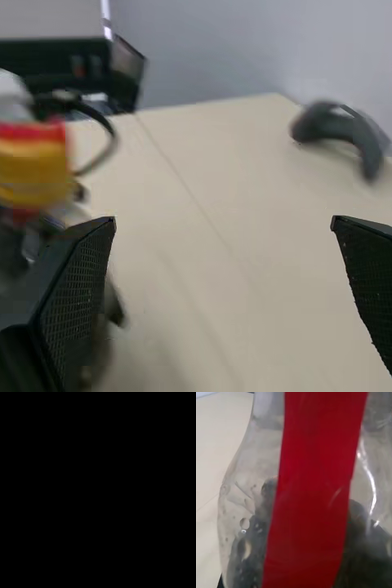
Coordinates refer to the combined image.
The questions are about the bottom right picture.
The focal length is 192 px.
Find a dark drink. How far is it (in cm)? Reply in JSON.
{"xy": [372, 561], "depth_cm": 6.2}
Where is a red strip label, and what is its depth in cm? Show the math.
Pixel: (318, 488)
Edges: (277, 483), (349, 491)
Apparent span = sqrt((349 - 277)^2 + (491 - 483)^2) = 72 px
Real span ≈ 2.6 cm
Depth = focal length * real span / apparent span = 192 * 2.6 / 72 = 6.9 cm
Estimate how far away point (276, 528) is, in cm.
6.9
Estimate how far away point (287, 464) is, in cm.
7.1
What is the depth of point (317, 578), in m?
0.062
